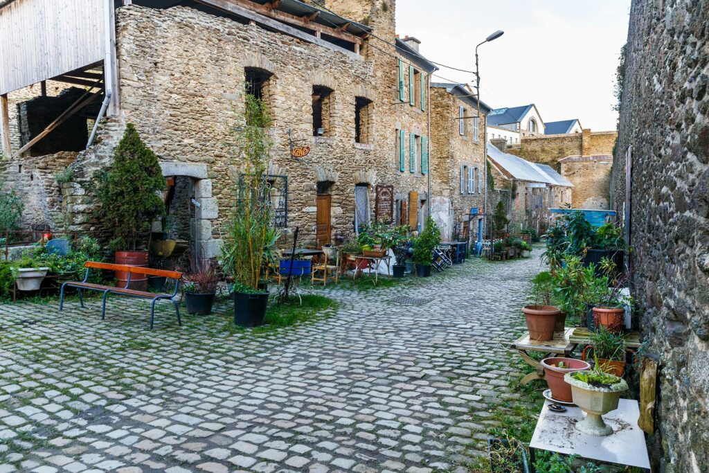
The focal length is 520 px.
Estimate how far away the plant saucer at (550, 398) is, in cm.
350.6
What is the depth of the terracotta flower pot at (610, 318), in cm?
444.9
